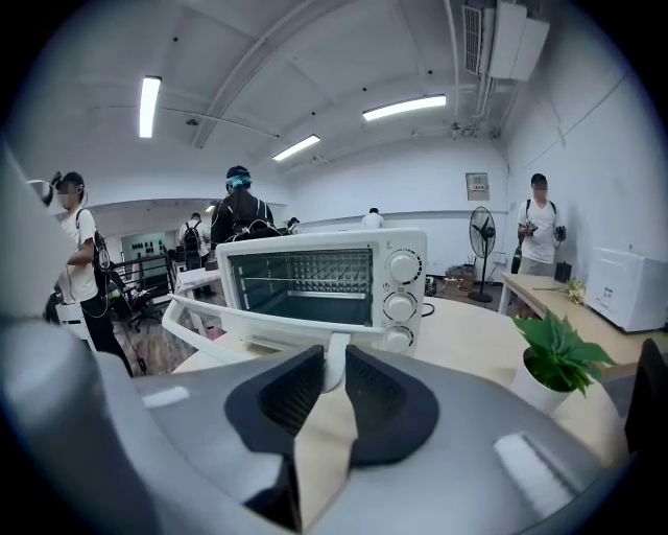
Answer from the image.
At what distance from the camera does the oven at (x=313, y=275) appear?
(A) 0.22 meters
(B) 0.54 meters
(C) 0.14 meters
(D) 0.35 meters
B
Distance of point (x=401, y=345) from the lens?
(A) 0.23 meters
(B) 0.12 meters
A
Which is the more faraway one, point (x=335, y=206) or point (x=431, y=230)?
(A) point (x=431, y=230)
(B) point (x=335, y=206)
B
Report the point-to-point distance between point (x=401, y=345) and the oven at (x=313, y=275).
(A) 0.37 meters
(B) 1.19 meters
(C) 0.66 meters
(D) 2.14 meters
A
Point (x=334, y=237) or point (x=419, y=138), farther from camera?
(A) point (x=419, y=138)
(B) point (x=334, y=237)
A
